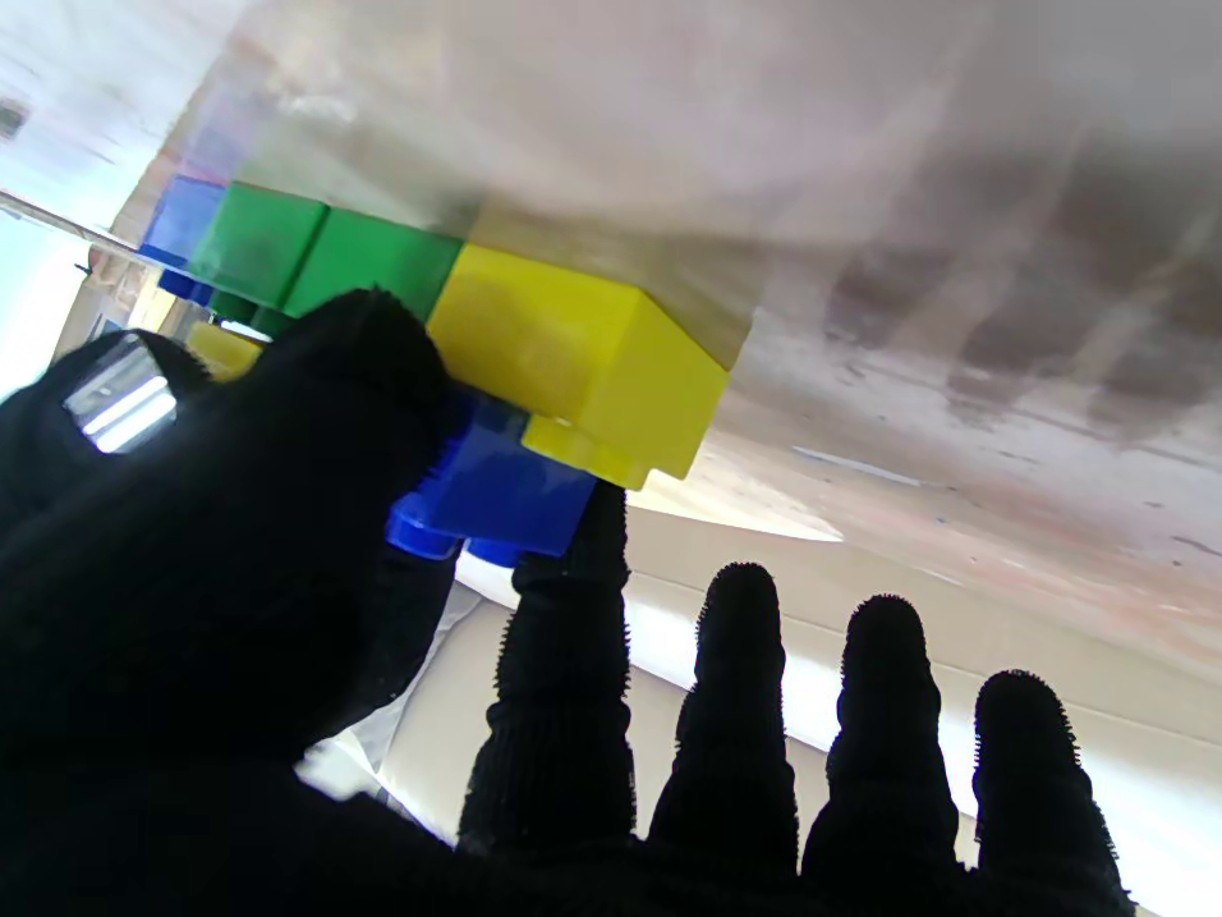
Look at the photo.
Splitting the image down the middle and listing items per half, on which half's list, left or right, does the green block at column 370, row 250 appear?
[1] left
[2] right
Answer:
[1] left
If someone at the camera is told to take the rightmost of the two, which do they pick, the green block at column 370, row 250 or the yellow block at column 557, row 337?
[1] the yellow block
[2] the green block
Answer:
[1] the yellow block
